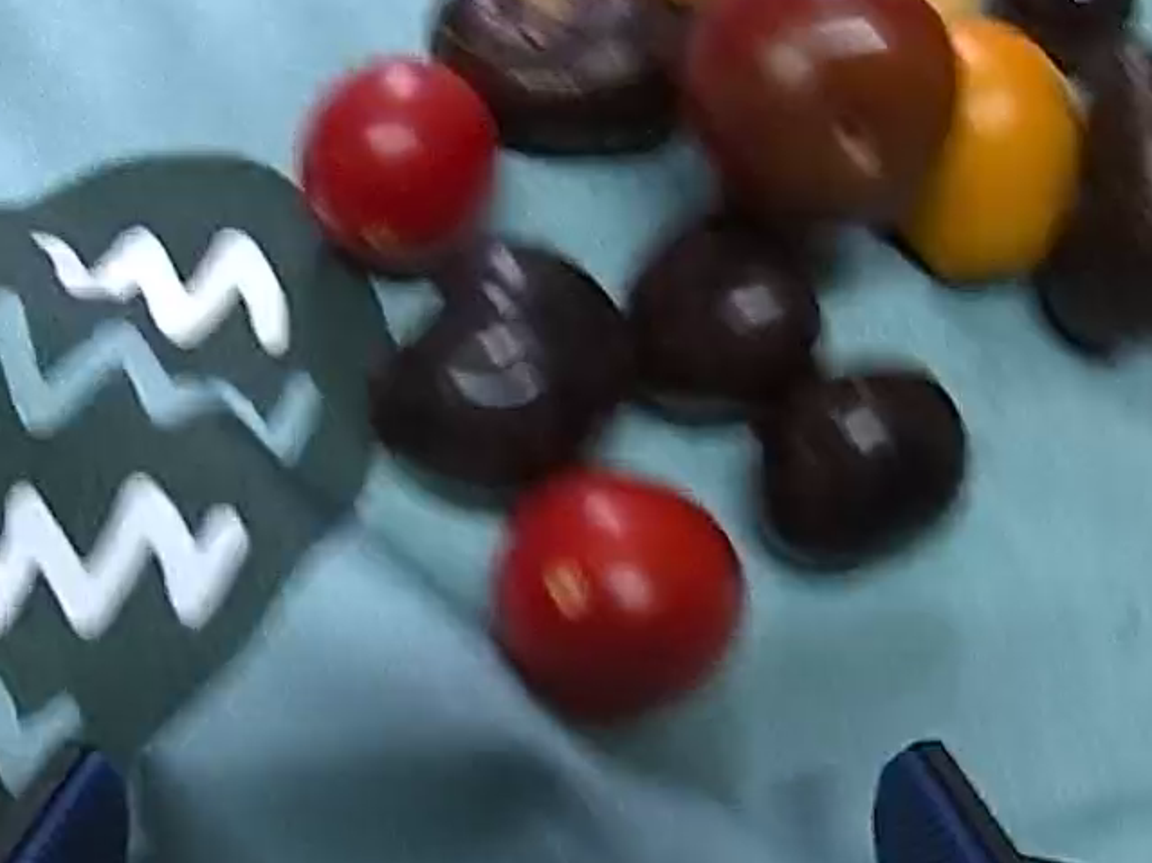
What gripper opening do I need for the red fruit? Around 30 mm, I'd say.
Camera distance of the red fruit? Close to 125 mm.
